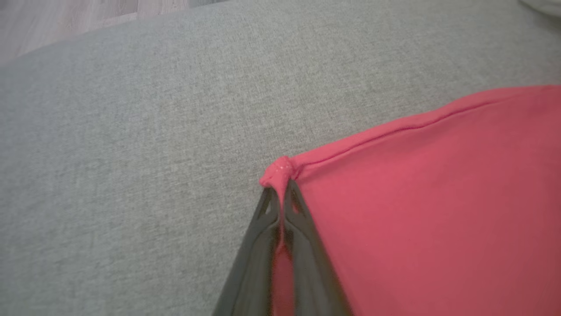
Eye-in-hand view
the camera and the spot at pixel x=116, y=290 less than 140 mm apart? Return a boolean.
true
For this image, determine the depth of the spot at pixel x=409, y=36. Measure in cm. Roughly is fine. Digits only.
14
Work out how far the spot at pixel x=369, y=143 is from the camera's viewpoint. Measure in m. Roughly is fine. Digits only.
0.11
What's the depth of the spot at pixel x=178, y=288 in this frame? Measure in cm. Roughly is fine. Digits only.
9
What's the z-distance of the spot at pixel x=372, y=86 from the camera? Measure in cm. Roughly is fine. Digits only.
12
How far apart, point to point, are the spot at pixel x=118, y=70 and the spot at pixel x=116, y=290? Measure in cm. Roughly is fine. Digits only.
14
